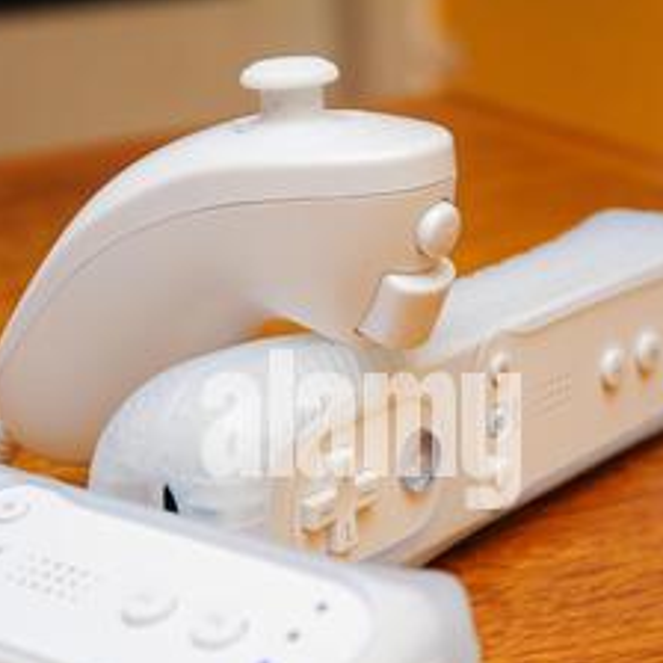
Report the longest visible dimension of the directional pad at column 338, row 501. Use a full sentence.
The true length of the directional pad at column 338, row 501, not its pixel size, is 1.7 cm.
